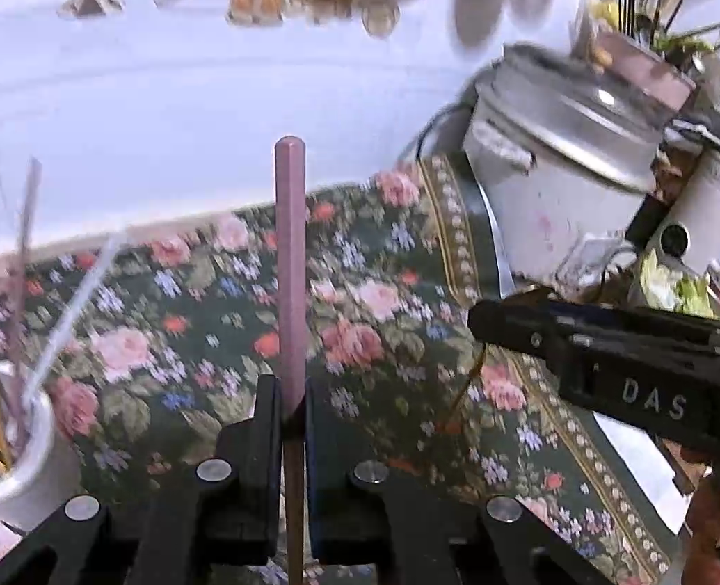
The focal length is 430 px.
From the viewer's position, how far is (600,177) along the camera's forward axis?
383 mm

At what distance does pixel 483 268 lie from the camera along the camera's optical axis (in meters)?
0.485

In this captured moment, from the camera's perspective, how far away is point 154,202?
39.1 centimetres

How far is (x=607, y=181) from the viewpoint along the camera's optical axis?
385 millimetres

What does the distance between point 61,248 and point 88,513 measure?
15.08 inches

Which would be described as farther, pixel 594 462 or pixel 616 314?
pixel 594 462

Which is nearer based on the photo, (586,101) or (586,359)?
(586,359)

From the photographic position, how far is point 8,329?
0.965ft

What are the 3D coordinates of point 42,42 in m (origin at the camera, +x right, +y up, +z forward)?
(-0.239, 0.198, 0.221)

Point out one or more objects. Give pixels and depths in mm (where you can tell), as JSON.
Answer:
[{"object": "floral cloth", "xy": [364, 319], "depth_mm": 431}, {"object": "white wall", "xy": [85, 97], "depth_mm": 278}, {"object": "white cup", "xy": [16, 458]}, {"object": "pink chopstick", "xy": [292, 263], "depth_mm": 96}]

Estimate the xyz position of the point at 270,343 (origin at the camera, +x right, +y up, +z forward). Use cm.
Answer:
(-7.9, -4.6, 37.7)

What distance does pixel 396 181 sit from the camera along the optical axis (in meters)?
0.465

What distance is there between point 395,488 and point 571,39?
75.9 cm

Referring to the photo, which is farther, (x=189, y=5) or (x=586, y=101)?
(x=586, y=101)

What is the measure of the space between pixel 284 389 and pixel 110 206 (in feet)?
1.162

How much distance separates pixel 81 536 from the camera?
0.180 ft

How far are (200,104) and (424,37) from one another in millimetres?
268

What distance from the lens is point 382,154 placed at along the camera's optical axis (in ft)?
1.722
